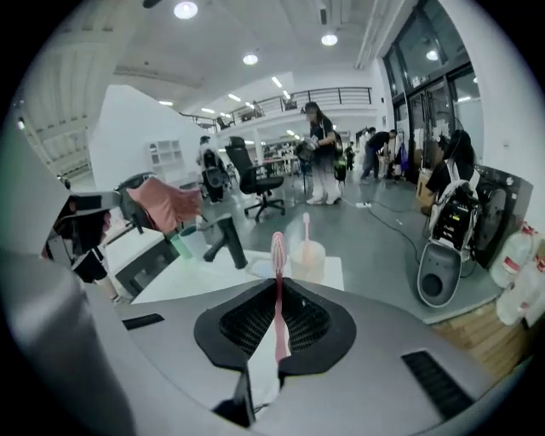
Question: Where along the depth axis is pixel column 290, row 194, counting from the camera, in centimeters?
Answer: It's 260.3cm away.

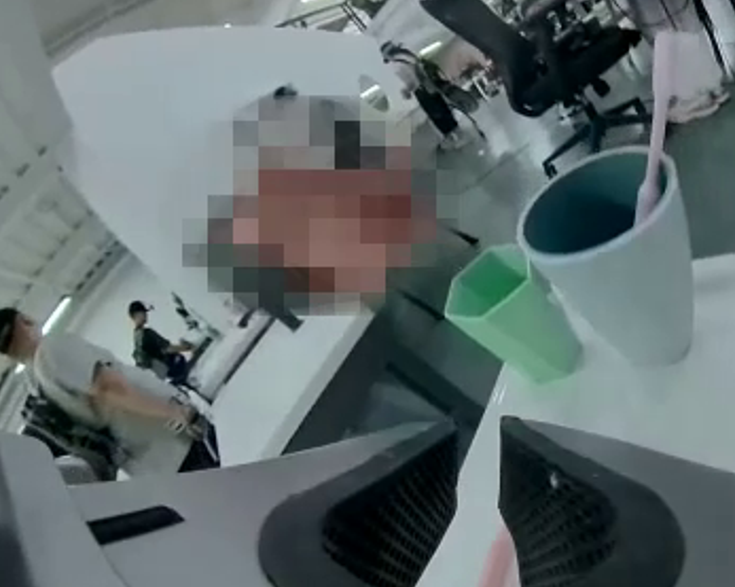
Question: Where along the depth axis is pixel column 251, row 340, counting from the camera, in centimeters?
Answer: It's 155.6cm away.

